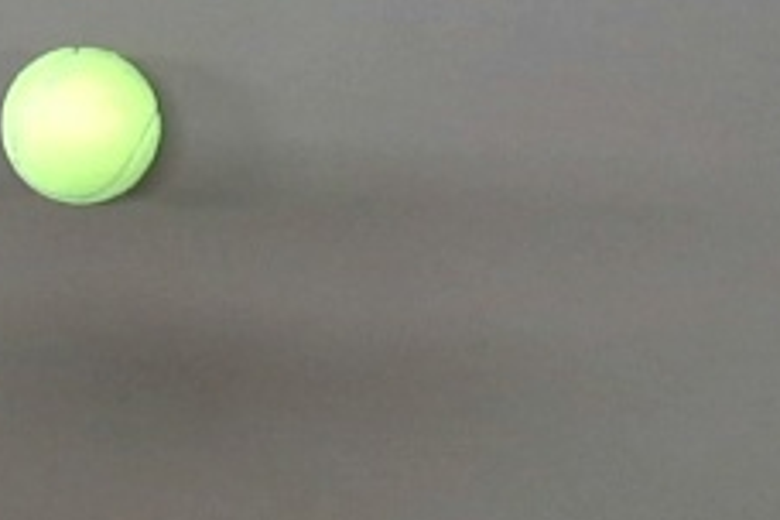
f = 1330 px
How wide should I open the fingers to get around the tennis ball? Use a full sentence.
The true width of the tennis ball is 6.4 centimeters.
